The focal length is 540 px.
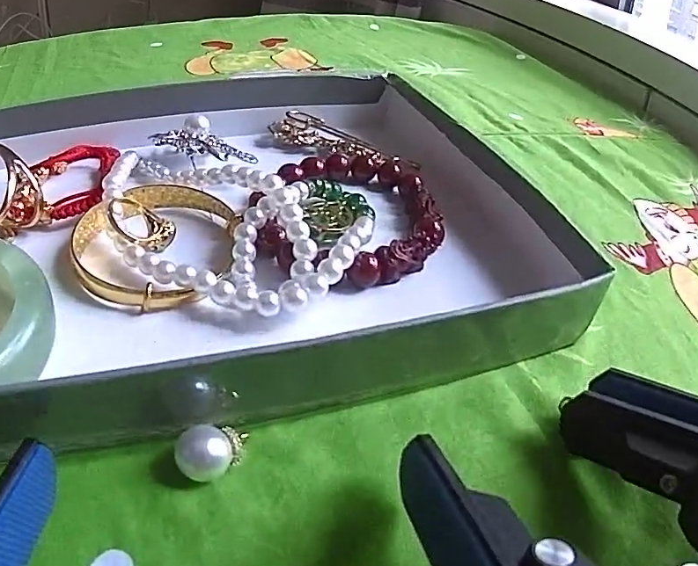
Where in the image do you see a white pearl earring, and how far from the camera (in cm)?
(204,450), 11.8 cm

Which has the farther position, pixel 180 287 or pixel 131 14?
pixel 131 14

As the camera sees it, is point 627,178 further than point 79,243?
Yes

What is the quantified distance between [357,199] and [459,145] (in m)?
0.06

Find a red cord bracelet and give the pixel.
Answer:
(77, 177)

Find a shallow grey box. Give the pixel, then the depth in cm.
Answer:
(142,405), 11.4 cm

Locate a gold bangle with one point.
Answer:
(142, 255)

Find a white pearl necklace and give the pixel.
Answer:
(266, 255)

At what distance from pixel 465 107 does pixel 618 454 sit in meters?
0.27

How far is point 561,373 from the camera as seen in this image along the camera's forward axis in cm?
16.9

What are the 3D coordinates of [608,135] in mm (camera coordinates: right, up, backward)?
(194, 106, -356)

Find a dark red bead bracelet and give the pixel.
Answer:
(394, 238)

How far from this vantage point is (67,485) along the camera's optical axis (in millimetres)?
112

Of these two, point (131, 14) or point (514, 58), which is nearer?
point (514, 58)

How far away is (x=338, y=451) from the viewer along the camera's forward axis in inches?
5.33

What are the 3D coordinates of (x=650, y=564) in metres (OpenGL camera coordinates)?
(0.088, -0.073, -0.118)

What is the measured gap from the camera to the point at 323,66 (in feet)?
1.25

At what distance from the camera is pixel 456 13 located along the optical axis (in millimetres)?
665

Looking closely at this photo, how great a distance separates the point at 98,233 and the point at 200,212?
41mm

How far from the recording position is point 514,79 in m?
0.43

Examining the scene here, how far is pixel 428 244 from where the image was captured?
190mm

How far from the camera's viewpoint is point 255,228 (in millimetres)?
180

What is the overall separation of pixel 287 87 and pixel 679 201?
0.807 ft
